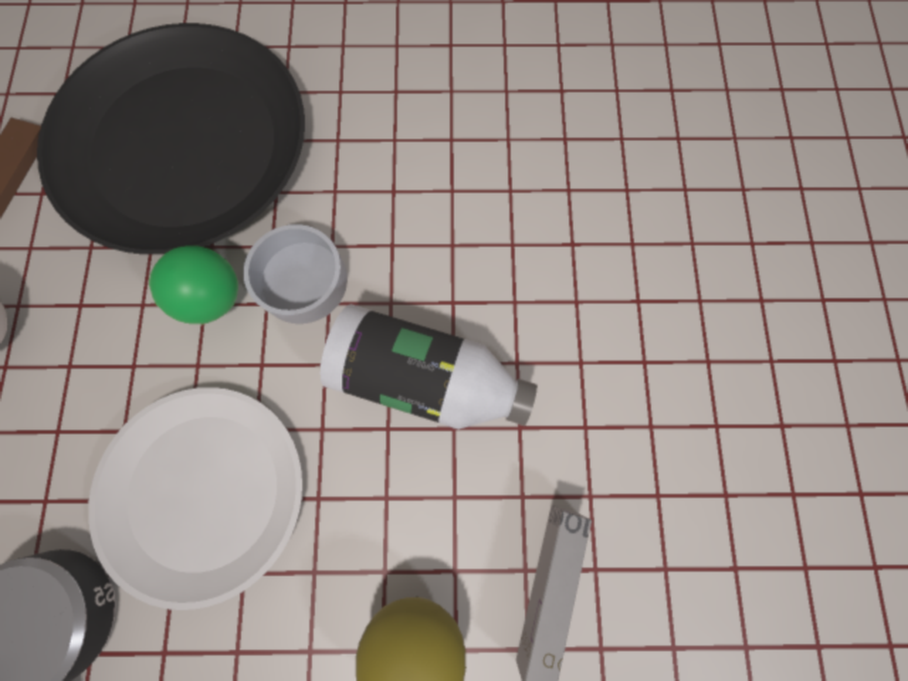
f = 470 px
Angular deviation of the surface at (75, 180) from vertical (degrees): 63
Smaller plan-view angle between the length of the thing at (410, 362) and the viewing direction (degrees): 73
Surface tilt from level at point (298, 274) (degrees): 0
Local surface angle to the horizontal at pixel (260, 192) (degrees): 27
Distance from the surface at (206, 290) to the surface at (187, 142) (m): 0.16
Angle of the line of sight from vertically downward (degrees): 13
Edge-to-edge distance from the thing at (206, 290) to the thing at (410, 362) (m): 0.09
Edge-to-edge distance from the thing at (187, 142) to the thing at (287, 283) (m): 0.02
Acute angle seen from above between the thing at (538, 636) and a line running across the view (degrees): 74
